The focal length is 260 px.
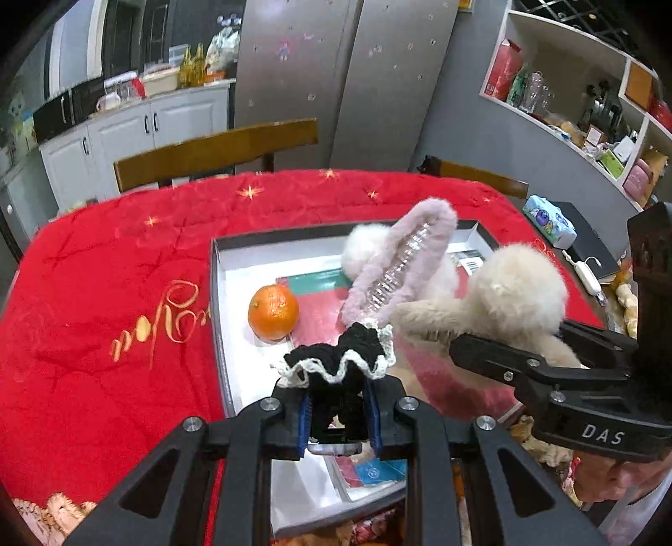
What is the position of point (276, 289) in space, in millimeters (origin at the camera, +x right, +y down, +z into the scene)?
(-41, 1, 176)

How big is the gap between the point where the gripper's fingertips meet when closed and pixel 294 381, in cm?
4.7

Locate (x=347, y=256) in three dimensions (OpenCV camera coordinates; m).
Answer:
(0.009, -0.025, 0.209)

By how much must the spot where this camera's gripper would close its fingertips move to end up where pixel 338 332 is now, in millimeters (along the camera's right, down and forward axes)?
(2, 0, 65)

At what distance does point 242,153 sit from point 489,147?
3.105 ft

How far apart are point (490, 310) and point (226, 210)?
283mm

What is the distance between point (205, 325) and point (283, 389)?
125mm

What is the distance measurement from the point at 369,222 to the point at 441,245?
0.08 m

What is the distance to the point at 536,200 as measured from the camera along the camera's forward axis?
1.505ft

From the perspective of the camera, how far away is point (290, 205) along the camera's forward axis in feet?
0.98

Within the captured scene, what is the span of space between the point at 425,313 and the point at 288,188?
261 millimetres

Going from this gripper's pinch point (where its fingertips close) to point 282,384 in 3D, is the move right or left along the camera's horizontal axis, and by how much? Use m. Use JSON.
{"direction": "left", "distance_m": 0.020}

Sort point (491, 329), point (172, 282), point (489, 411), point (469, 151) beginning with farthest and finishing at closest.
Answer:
point (469, 151) > point (172, 282) > point (489, 411) > point (491, 329)

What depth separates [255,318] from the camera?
168 millimetres

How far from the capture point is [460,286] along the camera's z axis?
0.828 ft

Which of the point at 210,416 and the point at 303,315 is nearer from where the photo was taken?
the point at 210,416

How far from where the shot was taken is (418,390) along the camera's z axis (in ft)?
0.57

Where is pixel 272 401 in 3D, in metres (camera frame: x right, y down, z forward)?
(-0.021, 0.038, 0.079)

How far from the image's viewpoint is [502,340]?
108 mm

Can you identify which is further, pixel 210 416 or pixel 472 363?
pixel 210 416

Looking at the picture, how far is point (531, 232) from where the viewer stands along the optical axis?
1.325ft

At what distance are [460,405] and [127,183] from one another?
601 millimetres

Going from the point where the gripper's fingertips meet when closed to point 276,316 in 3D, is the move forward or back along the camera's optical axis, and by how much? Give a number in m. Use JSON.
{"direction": "forward", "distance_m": 0.037}

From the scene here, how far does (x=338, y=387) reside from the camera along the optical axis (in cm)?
9.3

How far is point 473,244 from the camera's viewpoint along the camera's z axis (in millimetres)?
299

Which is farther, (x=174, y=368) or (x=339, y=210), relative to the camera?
(x=339, y=210)

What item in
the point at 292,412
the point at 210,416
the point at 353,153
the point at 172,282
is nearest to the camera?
the point at 292,412
